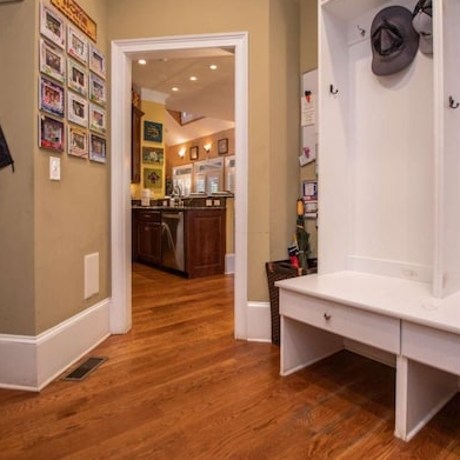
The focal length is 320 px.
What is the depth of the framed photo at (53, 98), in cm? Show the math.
Endpoints: (40, 74), (63, 116)
Real size: about 26.4 cm
Apparent size = sqrt((63 - 40)^2 + (116 - 74)^2) = 48 px
Depth = focal length * real size / apparent size = 320 * 26.4 / 48 = 176.0 cm
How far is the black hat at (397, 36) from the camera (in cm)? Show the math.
Endpoints: (393, 5), (392, 75)
Real size: about 37.2 cm
Apparent size = sqrt((393 - 392)^2 + (75 - 5)^2) = 70 px
Depth = focal length * real size / apparent size = 320 * 37.2 / 70 = 170.1 cm
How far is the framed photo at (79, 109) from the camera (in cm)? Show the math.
Endpoints: (68, 91), (86, 126)
Real size: about 24.4 cm
Apparent size = sqrt((86 - 68)^2 + (126 - 91)^2) = 39 px
Depth = focal length * real size / apparent size = 320 * 24.4 / 39 = 200.2 cm
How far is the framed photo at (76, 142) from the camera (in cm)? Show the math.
Endpoints: (77, 126), (76, 157)
Real size: about 19.2 cm
Apparent size = sqrt((77 - 76)^2 + (157 - 126)^2) = 31 px
Depth = focal length * real size / apparent size = 320 * 19.2 / 31 = 198.2 cm
